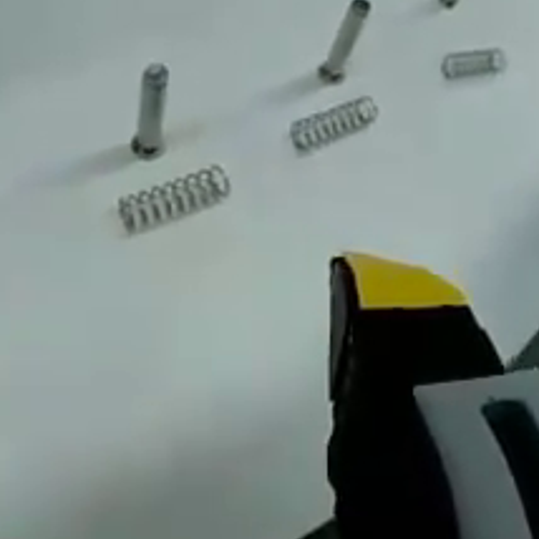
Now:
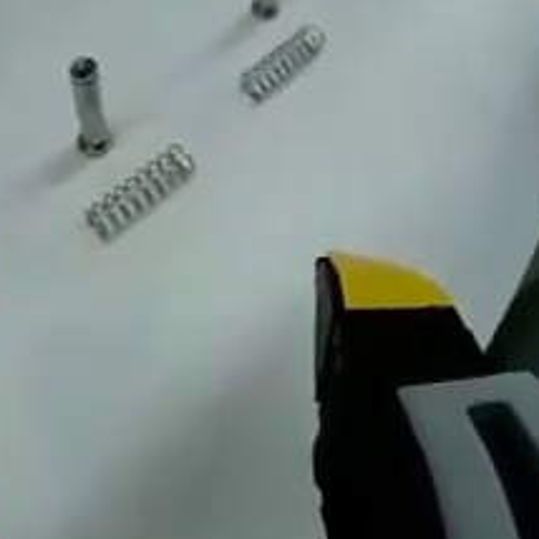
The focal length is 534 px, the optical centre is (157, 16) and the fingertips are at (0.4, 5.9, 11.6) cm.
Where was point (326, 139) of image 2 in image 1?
[353, 199]
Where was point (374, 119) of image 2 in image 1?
[402, 194]
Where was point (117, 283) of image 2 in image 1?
[138, 276]
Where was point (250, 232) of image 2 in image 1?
[262, 261]
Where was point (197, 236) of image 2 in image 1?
[220, 251]
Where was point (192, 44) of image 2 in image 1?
[255, 86]
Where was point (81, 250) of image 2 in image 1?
[108, 238]
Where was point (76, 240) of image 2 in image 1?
[104, 227]
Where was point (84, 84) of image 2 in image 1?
[153, 88]
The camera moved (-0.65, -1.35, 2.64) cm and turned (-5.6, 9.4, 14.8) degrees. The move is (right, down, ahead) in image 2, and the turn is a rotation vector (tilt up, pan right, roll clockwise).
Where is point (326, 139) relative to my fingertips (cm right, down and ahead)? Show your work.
Same point in image 1: (353, 199)
Lens distortion: too large to triangulate
Depth ≈ 24.8 cm
Right of the camera ≈ 8.3 cm
Down from the camera ≈ 6.0 cm
From the fingertips = (right, down, depth) - fingertips = (8.3, 6.0, 24.8) - (0.4, 5.9, 11.6) = (7.9, 0.1, 13.2) cm
Between the fingers? no
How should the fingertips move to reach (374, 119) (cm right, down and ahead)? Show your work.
Same point in image 1: (402, 194)
Lens distortion: too large to triangulate
Depth ≈ 25.5 cm
Right of the camera ≈ 11.1 cm
Down from the camera ≈ 5.3 cm
From the fingertips = (right, down, depth) - fingertips = (11.1, 5.3, 25.5) - (0.4, 5.9, 11.6) = (10.7, -0.6, 13.9) cm
Between the fingers? no
